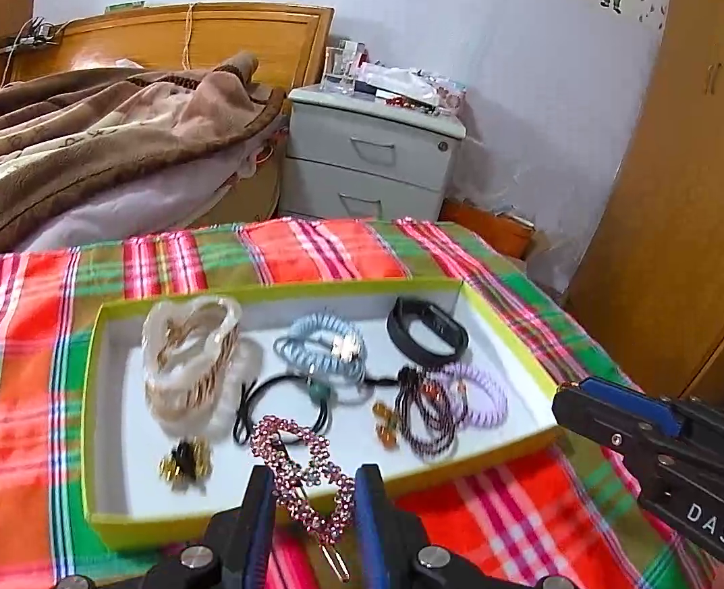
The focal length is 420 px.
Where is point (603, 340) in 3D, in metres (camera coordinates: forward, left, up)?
(1.106, -0.738, -0.106)

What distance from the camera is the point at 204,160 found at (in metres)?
0.653

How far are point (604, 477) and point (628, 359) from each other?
892 millimetres

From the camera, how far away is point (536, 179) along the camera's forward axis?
130.0 centimetres

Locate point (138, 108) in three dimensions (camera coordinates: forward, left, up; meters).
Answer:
(0.876, 0.540, 0.503)

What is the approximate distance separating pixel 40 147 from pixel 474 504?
99.1 centimetres

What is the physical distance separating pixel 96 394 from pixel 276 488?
0.133 m

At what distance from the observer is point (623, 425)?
13.9 centimetres

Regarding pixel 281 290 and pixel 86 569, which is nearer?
pixel 86 569

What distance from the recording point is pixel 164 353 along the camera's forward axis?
0.664 ft

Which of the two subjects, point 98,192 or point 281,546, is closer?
point 281,546

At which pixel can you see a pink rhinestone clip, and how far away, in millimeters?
[303, 473], 123 millimeters

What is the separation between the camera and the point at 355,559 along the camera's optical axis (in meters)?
0.165

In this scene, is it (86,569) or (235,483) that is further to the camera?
(235,483)

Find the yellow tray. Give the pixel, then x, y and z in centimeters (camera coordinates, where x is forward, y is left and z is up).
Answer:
[494,456], at (21.1, -7.6, -8.7)

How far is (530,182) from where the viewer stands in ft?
4.291

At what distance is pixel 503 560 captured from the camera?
0.178 meters

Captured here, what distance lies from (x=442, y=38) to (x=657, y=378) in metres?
1.144

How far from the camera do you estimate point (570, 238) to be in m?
1.374
